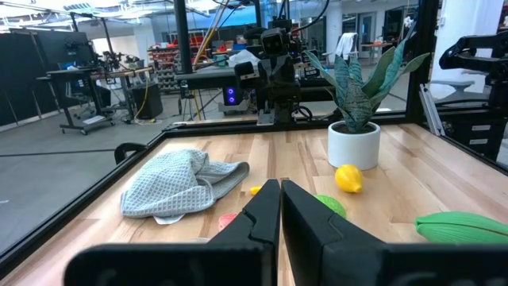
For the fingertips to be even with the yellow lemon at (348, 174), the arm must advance 28.2 cm.
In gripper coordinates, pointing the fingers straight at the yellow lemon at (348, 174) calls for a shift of 13.9 cm to the right and 13.2 cm down.
